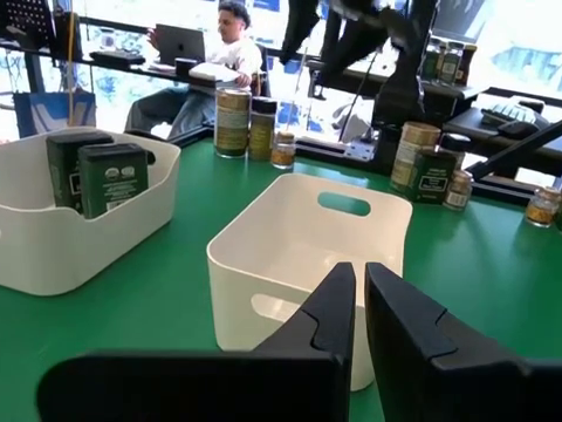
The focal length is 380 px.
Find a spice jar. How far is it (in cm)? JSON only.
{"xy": [542, 206], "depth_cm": 59.3}
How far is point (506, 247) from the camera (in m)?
0.511
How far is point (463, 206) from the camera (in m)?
0.605
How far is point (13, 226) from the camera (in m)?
0.267
